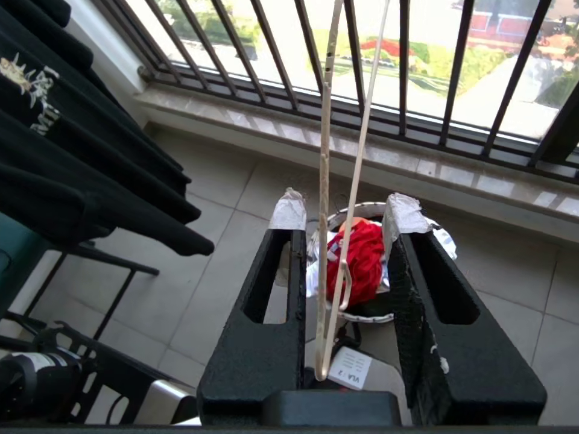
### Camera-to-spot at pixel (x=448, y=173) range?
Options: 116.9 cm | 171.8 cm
116.9 cm

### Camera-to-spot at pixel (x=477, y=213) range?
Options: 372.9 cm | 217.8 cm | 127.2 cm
127.2 cm

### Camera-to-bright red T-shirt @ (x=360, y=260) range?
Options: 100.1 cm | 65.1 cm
100.1 cm

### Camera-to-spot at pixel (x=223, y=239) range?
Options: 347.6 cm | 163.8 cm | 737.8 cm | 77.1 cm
163.8 cm

